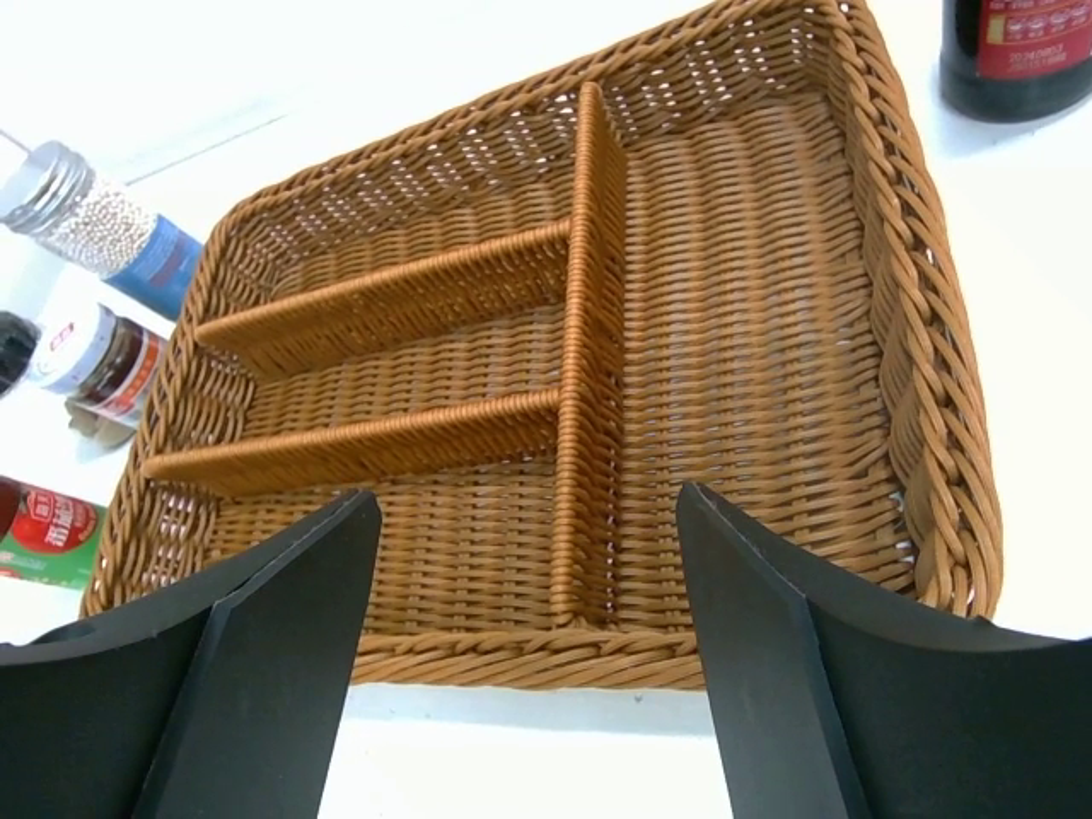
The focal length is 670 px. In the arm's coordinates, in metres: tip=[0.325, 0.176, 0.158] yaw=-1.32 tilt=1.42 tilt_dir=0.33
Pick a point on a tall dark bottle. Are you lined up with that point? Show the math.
Tall dark bottle: at (1014, 55)
Spot straight below the gripper: (695, 621)
Error right in the image ≈ 0.158 m
Error up in the image ≈ 0.188 m
Image right, in the arm's axes = (cos(yaw), sin(yaw)) = (cos(-1.32), sin(-1.32)) = (0.248, -0.969)
Image up, in the arm's axes = (-sin(yaw), cos(yaw)) = (0.969, 0.248)
Move = error right × image right + error up × image up = 0.158 × (0.248, -0.969) + 0.188 × (0.969, 0.248) = (0.221, -0.106) m
Target = tip + move = (0.325, 0.176) + (0.221, -0.106) = (0.546, 0.070) m
Length of the move = √(0.221² + (-0.106)²) = 0.245 m
Lined up (within 0.02 m)? 0.245 ≥ 0.02, so no
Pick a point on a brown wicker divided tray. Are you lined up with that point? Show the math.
Brown wicker divided tray: at (654, 268)
Spot straight below the gripper: (695, 621)
Error right in the image ≈ 0.002 m
Error up in the image ≈ 0.165 m
Image right, in the arm's axes = (cos(yaw), sin(yaw)) = (cos(-1.32), sin(-1.32)) = (0.248, -0.969)
Image up, in the arm's axes = (-sin(yaw), cos(yaw)) = (0.969, 0.248)
Move = error right × image right + error up × image up = 0.002 × (0.248, -0.969) + 0.165 × (0.969, 0.248) = (0.160, 0.039) m
Target = tip + move = (0.325, 0.176) + (0.160, 0.039) = (0.485, 0.215) m
Length of the move = √(0.160² + 0.039²) = 0.165 m
Lined up (within 0.02 m)? 0.165 ≥ 0.02, so no
